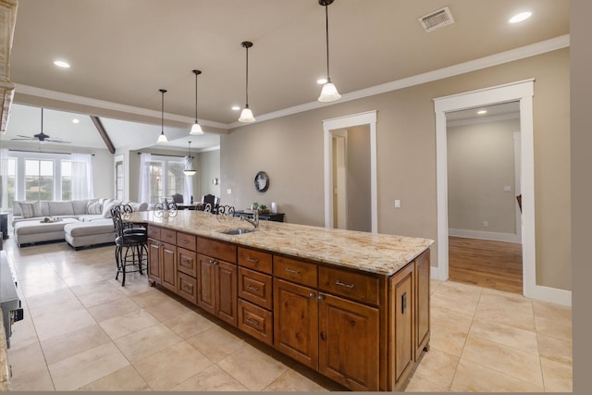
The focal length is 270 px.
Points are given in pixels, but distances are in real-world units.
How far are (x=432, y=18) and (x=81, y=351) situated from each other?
4.11 meters

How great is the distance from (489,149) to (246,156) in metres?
5.49

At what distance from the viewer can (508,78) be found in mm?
3168

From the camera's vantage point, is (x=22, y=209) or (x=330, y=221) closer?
(x=330, y=221)

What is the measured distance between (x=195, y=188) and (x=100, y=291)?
862 centimetres

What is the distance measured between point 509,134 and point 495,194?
4.35ft

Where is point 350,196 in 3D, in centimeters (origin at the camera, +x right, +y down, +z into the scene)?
(117, -2, 593)

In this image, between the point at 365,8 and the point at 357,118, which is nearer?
the point at 365,8

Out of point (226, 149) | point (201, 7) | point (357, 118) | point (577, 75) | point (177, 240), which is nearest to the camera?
point (577, 75)

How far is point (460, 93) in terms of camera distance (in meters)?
3.46

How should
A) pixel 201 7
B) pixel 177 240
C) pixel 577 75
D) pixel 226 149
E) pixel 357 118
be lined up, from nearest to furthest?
pixel 577 75 < pixel 201 7 < pixel 177 240 < pixel 357 118 < pixel 226 149

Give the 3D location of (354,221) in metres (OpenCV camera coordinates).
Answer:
(1.28, 0.52, 5.99)

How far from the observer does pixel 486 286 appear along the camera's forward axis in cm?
349

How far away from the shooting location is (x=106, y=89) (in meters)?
4.22

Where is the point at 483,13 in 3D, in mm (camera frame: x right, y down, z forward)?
(1642, -1614, 2408)

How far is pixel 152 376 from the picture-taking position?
1901 mm

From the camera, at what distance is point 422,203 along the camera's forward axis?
3779 mm

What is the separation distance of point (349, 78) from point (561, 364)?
3584 mm

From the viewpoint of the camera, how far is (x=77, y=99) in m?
4.55

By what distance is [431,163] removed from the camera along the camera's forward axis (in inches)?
145

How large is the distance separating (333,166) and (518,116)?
4151 mm

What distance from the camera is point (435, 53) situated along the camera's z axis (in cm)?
312

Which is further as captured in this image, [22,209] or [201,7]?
[22,209]
